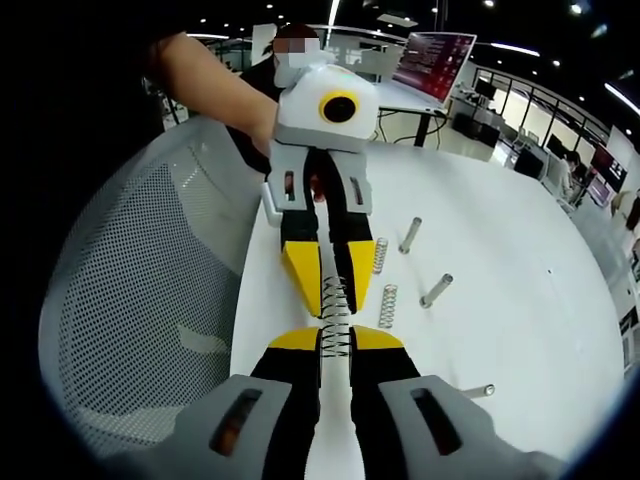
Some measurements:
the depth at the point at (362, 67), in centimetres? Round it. About 415 cm.
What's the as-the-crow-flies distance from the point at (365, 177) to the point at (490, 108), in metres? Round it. About 5.96 m.
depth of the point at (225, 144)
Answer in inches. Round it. About 11 in.
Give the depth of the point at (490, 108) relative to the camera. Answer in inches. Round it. About 132 in.
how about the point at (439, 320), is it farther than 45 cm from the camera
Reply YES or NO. NO.
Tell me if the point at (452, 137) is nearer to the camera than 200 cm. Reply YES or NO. NO.
